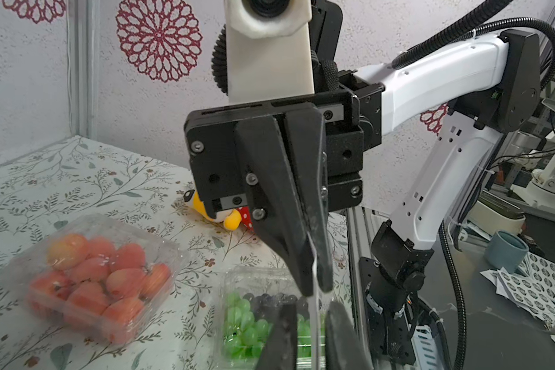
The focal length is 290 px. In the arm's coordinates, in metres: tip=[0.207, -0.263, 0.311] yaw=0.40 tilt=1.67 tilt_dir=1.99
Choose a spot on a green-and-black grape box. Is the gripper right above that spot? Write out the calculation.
Green-and-black grape box: pixel (245, 326)
Where the gripper would land: below the picture
Offset right in the picture ≈ -0.027 m
Offset up in the picture ≈ 0.199 m
Picture right, in the arm's axes = (cos(yaw), sin(yaw)) = (cos(0.40), sin(0.40)) = (0.921, 0.389)
Picture up, in the arm's axes = (-sin(yaw), cos(yaw)) = (-0.389, 0.921)
Move = offset right · picture right + offset up · picture up = -0.027 · (0.921, 0.389) + 0.199 · (-0.389, 0.921) = (-0.102, 0.173) m
New position = tip + move = (0.207, -0.263) + (-0.102, 0.173) = (0.105, -0.090) m
Distance to move = √((-0.102)² + 0.173²) = 0.201 m
Lined up (within 0.02 m)? 0.201 ≥ 0.02, so no
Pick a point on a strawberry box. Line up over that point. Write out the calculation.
Strawberry box: pixel (95, 281)
Where the gripper would land: below the picture
Offset right in the picture ≈ -0.218 m
Offset up in the picture ≈ 0.216 m
Picture right, in the arm's axes = (cos(yaw), sin(yaw)) = (cos(0.40), sin(0.40)) = (0.921, 0.389)
Picture up, in the arm's axes = (-sin(yaw), cos(yaw)) = (-0.389, 0.921)
Move = offset right · picture right + offset up · picture up = -0.218 · (0.921, 0.389) + 0.216 · (-0.389, 0.921) = (-0.285, 0.114) m
New position = tip + move = (0.207, -0.263) + (-0.285, 0.114) = (-0.078, -0.149) m
Distance to move = √((-0.285)² + 0.114²) = 0.307 m
Lined up already (within 0.02 m)? 0.307 ≥ 0.02, so no
